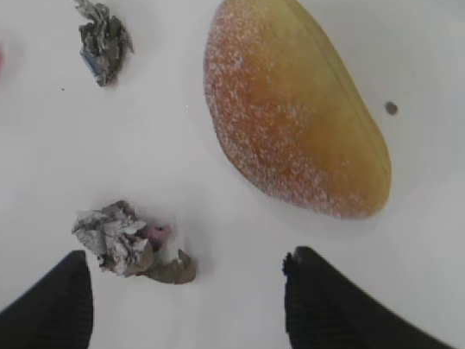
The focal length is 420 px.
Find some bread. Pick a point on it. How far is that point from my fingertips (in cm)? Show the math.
Where the fingertips would meet: at (186, 261), depth ≈ 12.1 cm
Bread: at (297, 103), depth ≈ 16.9 cm
Forward = object depth - fingertip depth = 16.9 - 12.1 = 4.8 cm
Right of the fingertips ≈ 4.4 cm
Down from the fingertips ≈ -5.3 cm
Total distance = √(forward² + right² + down²) = √(4.8² + 4.4² + (-5.3)²) = 8.4 cm
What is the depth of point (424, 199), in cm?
21.7
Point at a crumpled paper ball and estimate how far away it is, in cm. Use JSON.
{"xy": [120, 237], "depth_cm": 22.9}
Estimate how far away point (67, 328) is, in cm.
9.7
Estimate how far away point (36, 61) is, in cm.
25.8
